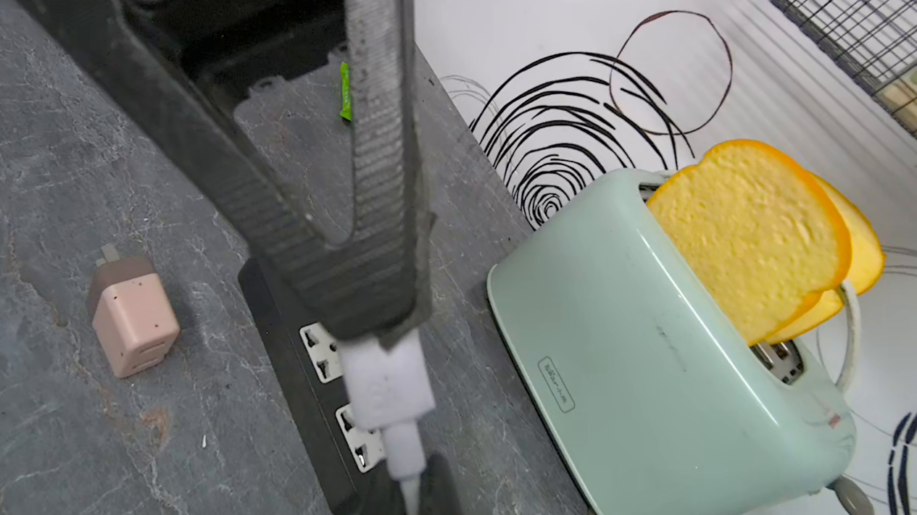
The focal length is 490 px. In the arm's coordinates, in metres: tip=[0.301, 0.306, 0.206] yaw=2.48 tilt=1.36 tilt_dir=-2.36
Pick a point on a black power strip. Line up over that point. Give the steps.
Black power strip: pixel (309, 410)
Going straight down, the gripper lands: below the image
Error right in the image ≈ 0.033 m
Error up in the image ≈ 0.099 m
Image right, in the arm's axes = (cos(yaw), sin(yaw)) = (cos(2.48), sin(2.48)) = (-0.789, 0.614)
Image up, in the arm's axes = (-sin(yaw), cos(yaw)) = (-0.614, -0.789)
Move = error right · image right + error up · image up = 0.033 · (-0.789, 0.614) + 0.099 · (-0.614, -0.789) = (-0.087, -0.058) m
New position = tip + move = (0.301, 0.306) + (-0.087, -0.058) = (0.214, 0.248) m
Length of the move = √((-0.087)² + (-0.058)²) = 0.105 m
Already lined up (within 0.02 m)? 0.105 ≥ 0.02, so no
